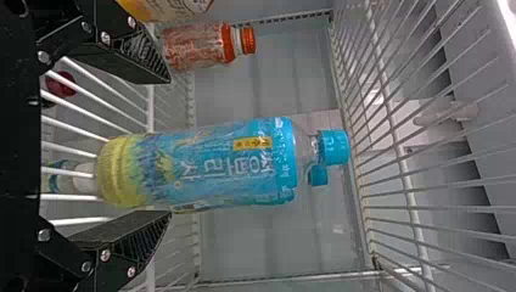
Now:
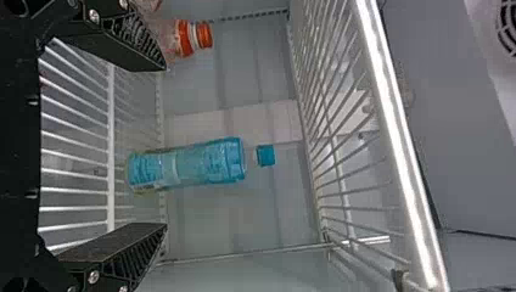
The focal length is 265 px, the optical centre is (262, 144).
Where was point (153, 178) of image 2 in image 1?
[194, 198]
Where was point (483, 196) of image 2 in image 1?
out of view
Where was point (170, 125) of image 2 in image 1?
hidden
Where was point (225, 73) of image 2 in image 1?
[262, 80]
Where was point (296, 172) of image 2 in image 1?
[340, 189]
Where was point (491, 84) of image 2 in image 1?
out of view
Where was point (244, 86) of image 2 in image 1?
[281, 95]
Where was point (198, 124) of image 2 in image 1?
hidden
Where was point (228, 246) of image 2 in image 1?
[265, 269]
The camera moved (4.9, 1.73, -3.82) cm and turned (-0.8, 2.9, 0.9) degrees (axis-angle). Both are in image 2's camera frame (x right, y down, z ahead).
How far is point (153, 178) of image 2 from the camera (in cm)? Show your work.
Match in image 1: (194, 198)
Lens distortion: small
Corrected for the turn = (194, 198) rotated by (0.8, -2.9, -0.9) degrees = (181, 196)
Disparity in x = 181 - 153 = 28 px
Pixels from centre = 181 - 262 = -81 px
Depth = (focal length * move right - pixels from centre * move ahead) / disparity = (265 * 4.9 - (-81) * (-3.82)) / 28 = (1298.5 - 309.42) / 28 = 989.08 / 28 = 35.3 cm
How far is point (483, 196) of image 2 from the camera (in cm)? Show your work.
Match in image 1: out of view, so can't triangulate
Depth ≈ 35.2 cm
